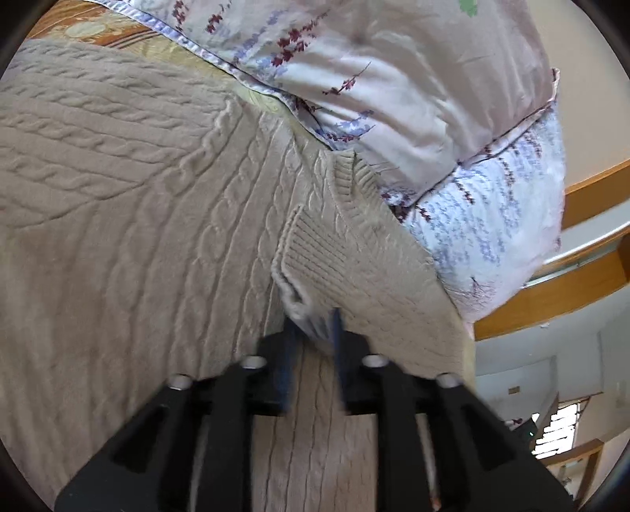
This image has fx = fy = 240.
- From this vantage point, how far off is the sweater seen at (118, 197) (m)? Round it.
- 0.07 metres
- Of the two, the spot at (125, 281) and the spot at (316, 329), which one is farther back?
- the spot at (316, 329)
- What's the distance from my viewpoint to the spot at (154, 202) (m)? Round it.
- 0.09 metres
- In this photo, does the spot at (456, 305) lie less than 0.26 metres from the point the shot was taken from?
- no
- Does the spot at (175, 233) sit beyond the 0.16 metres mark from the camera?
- no
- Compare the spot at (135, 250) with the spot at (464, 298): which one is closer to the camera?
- the spot at (135, 250)
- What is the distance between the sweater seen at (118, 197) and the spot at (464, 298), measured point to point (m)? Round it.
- 0.47 metres
